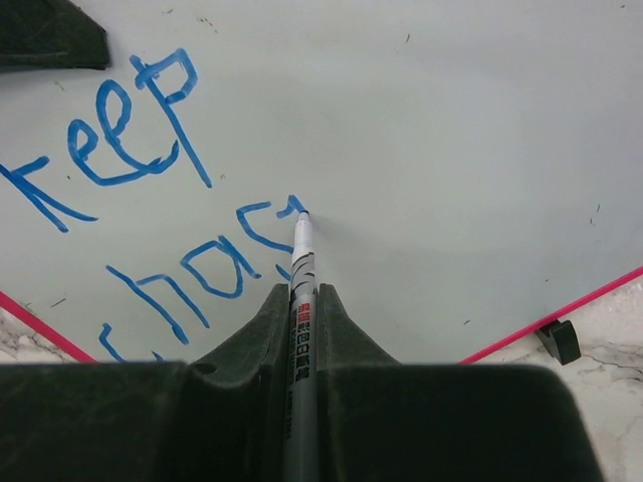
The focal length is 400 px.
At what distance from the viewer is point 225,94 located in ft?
0.513

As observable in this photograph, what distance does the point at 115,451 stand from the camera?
0.032 m

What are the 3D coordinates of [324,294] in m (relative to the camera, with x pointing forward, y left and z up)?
(0.138, 0.000, -0.018)

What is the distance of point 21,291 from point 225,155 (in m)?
0.116

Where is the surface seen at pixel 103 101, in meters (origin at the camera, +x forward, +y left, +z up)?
(0.150, 0.085, 0.054)

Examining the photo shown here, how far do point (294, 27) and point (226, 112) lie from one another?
0.139 feet

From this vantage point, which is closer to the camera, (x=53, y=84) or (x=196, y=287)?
(x=53, y=84)

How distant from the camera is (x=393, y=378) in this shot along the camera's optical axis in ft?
0.121

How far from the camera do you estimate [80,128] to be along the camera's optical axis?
15.3cm

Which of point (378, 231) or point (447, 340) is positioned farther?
point (447, 340)

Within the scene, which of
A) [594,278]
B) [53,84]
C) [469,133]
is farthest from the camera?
[594,278]

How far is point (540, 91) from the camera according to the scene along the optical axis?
0.179 m

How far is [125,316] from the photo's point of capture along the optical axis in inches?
7.73

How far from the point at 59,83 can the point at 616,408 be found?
34.3 cm

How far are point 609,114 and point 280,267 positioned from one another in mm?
178

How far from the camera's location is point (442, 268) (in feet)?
0.706

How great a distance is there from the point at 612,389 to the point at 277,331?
0.255 meters

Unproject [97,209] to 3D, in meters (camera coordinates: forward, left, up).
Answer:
(0.169, 0.098, 0.015)

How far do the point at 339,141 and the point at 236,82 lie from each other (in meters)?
0.049

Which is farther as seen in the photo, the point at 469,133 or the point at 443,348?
the point at 443,348

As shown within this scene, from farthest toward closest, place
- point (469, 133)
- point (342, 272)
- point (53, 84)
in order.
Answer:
point (342, 272) → point (469, 133) → point (53, 84)

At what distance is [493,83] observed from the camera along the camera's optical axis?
0.568 ft

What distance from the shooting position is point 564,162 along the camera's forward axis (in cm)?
19.7
